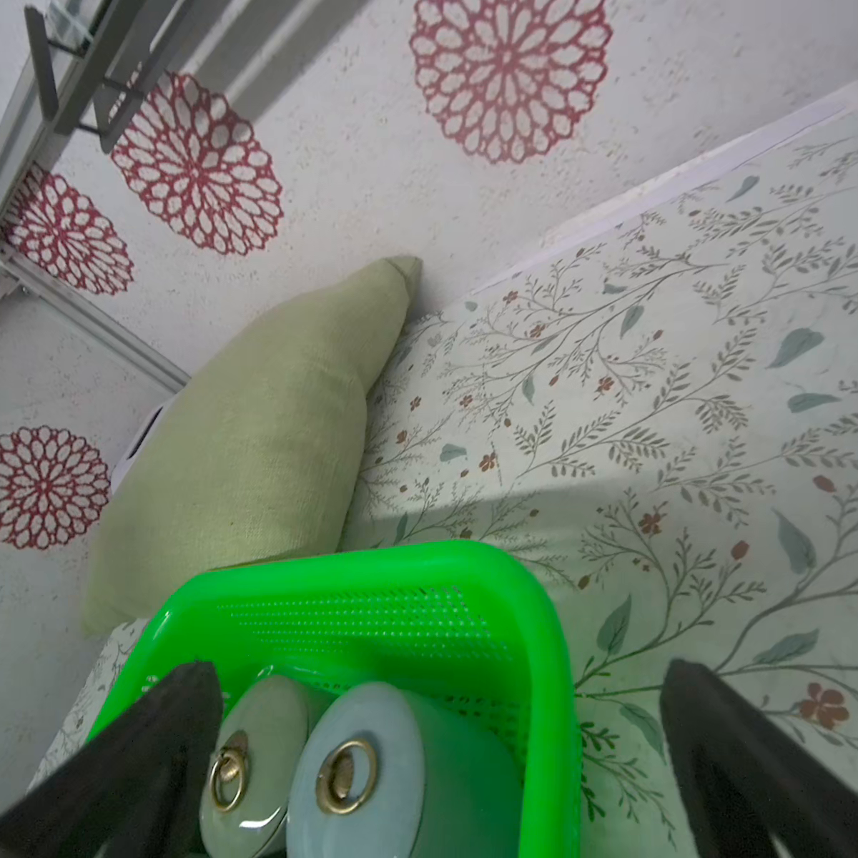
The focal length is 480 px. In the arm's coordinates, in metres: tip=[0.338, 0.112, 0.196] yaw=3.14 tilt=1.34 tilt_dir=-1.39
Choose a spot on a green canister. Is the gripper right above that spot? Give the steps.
Green canister: pixel (267, 728)
Going straight down, the gripper lands at: (716, 837)
Error right in the picture ≈ -0.183 m
Error up in the picture ≈ 0.046 m
Picture right, in the arm's axes = (cos(yaw), sin(yaw)) = (cos(3.14), sin(3.14)) = (-1.000, 0.002)
Picture up, in the arm's axes = (-sin(yaw), cos(yaw)) = (-0.002, -1.000)
Move = error right × picture right + error up × picture up = -0.183 × (-1.000, 0.002) + 0.046 × (-0.002, -1.000) = (0.183, -0.046) m
New position = tip + move = (0.338, 0.112) + (0.183, -0.046) = (0.521, 0.066) m
Length of the move = √(0.183² + (-0.046)²) = 0.189 m
Lined up (within 0.02 m)? 0.189 ≥ 0.02, so no
